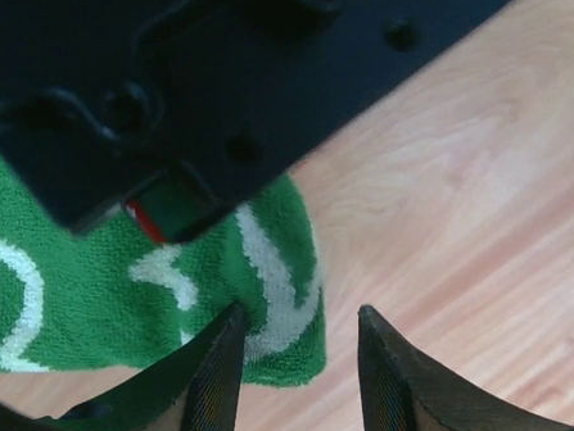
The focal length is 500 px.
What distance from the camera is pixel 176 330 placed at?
162mm

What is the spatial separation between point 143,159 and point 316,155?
0.128 m

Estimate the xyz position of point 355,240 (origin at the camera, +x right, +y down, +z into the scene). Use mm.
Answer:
(24, 9, 178)

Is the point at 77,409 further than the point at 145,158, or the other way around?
the point at 77,409

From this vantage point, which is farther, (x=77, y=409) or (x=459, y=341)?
(x=459, y=341)

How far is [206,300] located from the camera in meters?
0.159

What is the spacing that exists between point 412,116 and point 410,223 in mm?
37

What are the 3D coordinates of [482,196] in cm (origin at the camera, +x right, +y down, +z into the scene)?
(6.9, -0.6, 17.5)

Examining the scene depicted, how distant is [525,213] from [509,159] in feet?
0.070

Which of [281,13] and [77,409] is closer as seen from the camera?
[281,13]

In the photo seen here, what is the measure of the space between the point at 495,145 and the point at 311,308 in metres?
0.084

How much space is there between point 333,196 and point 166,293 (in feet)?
0.211

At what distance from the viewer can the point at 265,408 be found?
19.6cm

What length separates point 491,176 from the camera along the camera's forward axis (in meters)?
0.173

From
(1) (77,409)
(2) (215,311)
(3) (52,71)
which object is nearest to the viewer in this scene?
(3) (52,71)

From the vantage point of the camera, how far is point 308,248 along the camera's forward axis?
6.25 inches

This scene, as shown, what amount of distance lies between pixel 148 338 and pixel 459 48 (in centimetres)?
13.6

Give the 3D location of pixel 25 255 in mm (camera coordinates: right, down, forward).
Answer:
(-82, 13, 159)

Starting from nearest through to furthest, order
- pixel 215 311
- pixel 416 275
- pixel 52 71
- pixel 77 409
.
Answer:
pixel 52 71 < pixel 77 409 < pixel 215 311 < pixel 416 275

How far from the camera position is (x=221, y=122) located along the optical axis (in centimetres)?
4.6

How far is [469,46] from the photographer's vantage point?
0.162 meters

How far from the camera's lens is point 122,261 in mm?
158

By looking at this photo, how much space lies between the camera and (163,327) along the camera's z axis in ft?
0.531
